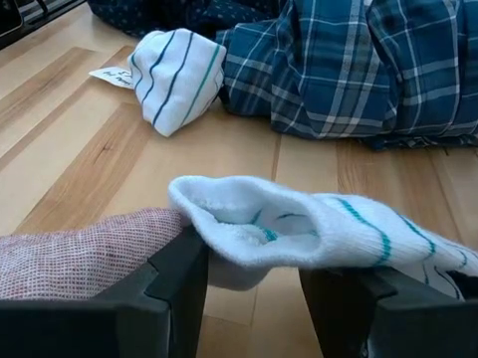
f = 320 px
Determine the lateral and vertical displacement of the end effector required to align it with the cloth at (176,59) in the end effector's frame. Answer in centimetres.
4.2 centimetres to the left and 5.6 centimetres up
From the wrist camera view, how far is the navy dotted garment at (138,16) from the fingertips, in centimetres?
32.8 centimetres
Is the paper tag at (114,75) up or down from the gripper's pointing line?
up
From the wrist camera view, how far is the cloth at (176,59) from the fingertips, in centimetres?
17.3 centimetres
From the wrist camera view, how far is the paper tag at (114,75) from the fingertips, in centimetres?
23.9 centimetres
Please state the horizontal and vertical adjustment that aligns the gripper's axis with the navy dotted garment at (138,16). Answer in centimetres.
9.9 centimetres to the left and 10.1 centimetres up
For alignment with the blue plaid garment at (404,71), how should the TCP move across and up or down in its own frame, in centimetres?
11.3 centimetres to the right and 4.9 centimetres up
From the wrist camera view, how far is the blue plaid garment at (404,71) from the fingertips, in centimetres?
18.0 centimetres
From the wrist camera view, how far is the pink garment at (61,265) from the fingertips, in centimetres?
5.8 centimetres
